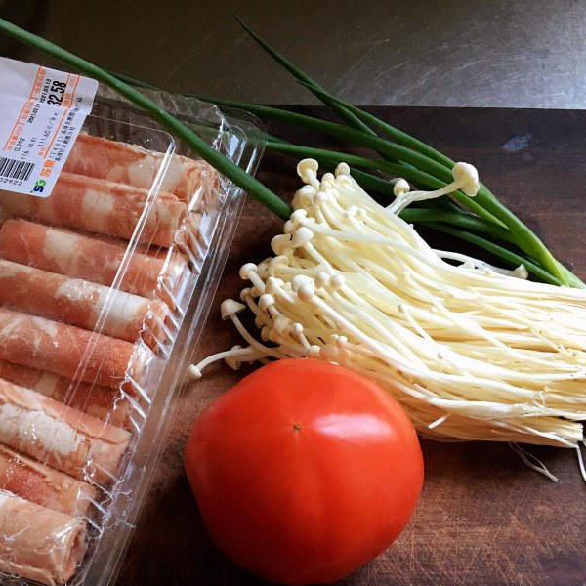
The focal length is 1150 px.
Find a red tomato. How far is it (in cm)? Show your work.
Location: (304, 472)
Edges: (187, 476), (421, 466)
Apparent size = sqrt((421 - 187)^2 + (476 - 466)^2) = 234 px
Actual size ≈ 8.3 cm
Distance from the camera = focal length * actual size / apparent size = 1150 * 8.3 / 234 = 40.8 cm
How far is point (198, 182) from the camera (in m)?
0.476
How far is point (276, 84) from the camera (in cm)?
59.6
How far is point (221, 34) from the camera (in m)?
0.613
